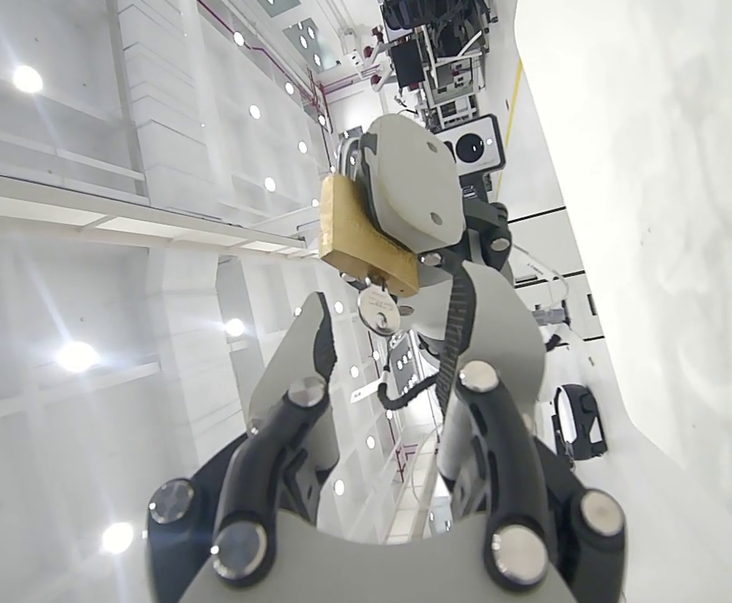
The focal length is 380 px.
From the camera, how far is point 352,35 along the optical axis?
5.41m

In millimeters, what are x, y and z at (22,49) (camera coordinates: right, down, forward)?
(-2557, -1875, 2602)

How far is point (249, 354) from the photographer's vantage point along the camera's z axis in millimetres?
4574

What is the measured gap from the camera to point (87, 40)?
310.6 centimetres

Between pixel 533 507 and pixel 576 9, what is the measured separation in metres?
0.44

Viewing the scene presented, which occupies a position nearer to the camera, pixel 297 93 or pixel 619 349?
pixel 619 349

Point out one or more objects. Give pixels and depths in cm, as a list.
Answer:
- small silver key (377, 307): 13.1 cm
- tabletop (711, 158): 21.0 cm

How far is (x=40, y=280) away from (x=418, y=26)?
4164 mm

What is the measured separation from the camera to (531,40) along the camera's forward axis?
1.609 feet

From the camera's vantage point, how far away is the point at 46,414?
8.739 feet

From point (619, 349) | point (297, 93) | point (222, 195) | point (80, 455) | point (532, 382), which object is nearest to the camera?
point (532, 382)

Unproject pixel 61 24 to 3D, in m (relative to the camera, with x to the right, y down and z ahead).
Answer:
(-2.502, -2.277, 2.889)

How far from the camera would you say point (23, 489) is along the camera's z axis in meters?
2.46

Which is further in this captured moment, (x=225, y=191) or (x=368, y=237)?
(x=225, y=191)

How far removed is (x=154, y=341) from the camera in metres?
3.55

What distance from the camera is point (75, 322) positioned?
2.93m

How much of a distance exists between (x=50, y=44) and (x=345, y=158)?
415.2 centimetres

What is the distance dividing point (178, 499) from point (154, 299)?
3914 mm
